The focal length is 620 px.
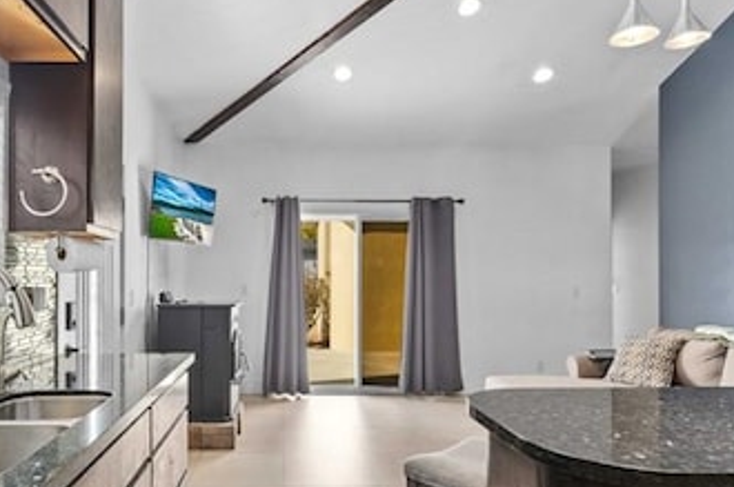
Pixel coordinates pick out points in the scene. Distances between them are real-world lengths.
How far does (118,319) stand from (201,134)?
9.04 ft

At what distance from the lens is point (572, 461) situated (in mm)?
1238

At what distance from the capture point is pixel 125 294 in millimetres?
4260

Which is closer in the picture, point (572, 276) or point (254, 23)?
point (254, 23)

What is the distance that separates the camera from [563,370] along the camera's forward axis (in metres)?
7.14

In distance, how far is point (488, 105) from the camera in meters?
6.40

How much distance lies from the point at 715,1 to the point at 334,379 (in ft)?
15.6

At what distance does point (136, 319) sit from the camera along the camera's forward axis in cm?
458

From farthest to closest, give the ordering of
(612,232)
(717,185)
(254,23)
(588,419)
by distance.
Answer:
1. (612,232)
2. (717,185)
3. (254,23)
4. (588,419)

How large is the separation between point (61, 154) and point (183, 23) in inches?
96.7

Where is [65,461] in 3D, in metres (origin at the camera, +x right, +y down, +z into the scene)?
(-0.56, 0.40, 1.06)

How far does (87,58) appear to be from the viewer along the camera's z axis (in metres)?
2.20

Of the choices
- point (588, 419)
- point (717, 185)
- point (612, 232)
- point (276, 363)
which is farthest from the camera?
point (612, 232)

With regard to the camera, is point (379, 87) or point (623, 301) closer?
point (379, 87)

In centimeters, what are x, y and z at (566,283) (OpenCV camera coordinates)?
(212, 48, 720)

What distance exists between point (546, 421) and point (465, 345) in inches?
217

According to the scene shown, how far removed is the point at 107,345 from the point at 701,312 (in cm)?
469

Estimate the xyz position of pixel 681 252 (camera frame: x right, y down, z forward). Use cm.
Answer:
(266, 11, 583)

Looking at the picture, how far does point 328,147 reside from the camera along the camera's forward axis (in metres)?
6.95

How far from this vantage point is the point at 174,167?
6276 millimetres

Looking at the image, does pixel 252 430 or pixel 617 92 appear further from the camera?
pixel 617 92

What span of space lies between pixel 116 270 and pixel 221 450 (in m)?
1.51

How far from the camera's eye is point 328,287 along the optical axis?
280 inches
